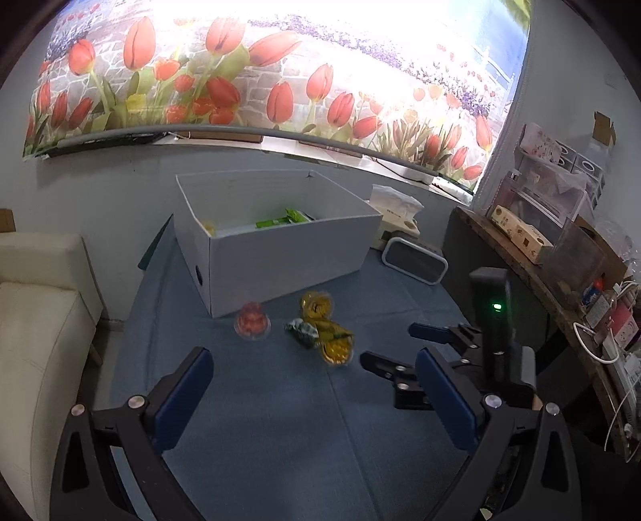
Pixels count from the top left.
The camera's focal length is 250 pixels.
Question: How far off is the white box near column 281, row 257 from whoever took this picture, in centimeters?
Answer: 29.8 centimeters

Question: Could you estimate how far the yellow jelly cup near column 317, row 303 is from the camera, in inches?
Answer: 12.8 inches

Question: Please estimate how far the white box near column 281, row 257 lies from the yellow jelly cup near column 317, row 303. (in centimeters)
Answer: 7.9 centimeters

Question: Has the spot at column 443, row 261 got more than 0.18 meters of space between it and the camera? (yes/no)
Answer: yes

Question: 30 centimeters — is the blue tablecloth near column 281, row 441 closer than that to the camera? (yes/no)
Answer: yes

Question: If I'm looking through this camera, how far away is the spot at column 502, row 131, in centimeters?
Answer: 57.1 centimeters

